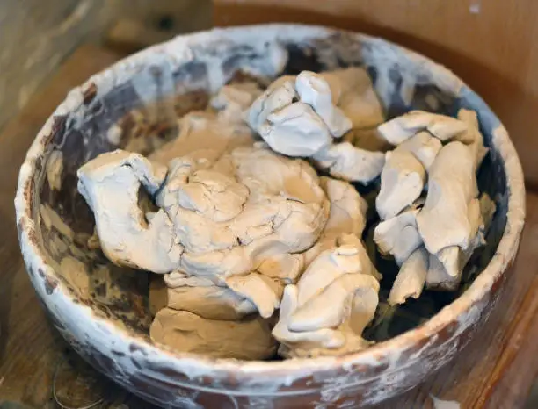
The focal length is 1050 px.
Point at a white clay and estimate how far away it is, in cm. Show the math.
Pixel: (315, 112)
Edges: (250, 125), (378, 100)
Size in pixels = √((378 - 250)² + (125 - 100)²) = 130 px
Real size ≈ 8.6 cm
Depth = focal length × real size / size in pixels = 1050 × 8.6 / 130 = 69.5 cm
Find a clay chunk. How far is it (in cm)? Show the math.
Pixel: (214, 335)
Edges: (150, 327), (276, 345)
Size in pixels = √((276 - 150)² + (345 - 327)²) = 127 px
Real size ≈ 7.8 cm
Depth = focal length × real size / size in pixels = 1050 × 7.8 / 127 = 64.5 cm
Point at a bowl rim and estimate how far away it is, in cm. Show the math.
Pixel: (289, 368)
Edges: (15, 199), (514, 252)
Size in pixels = √((514 - 15)² + (252 - 199)²) = 502 px
Real size ≈ 29.3 cm
Depth = focal length × real size / size in pixels = 1050 × 29.3 / 502 = 61.3 cm
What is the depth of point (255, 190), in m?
0.684
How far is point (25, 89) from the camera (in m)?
0.855
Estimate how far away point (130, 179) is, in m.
0.675
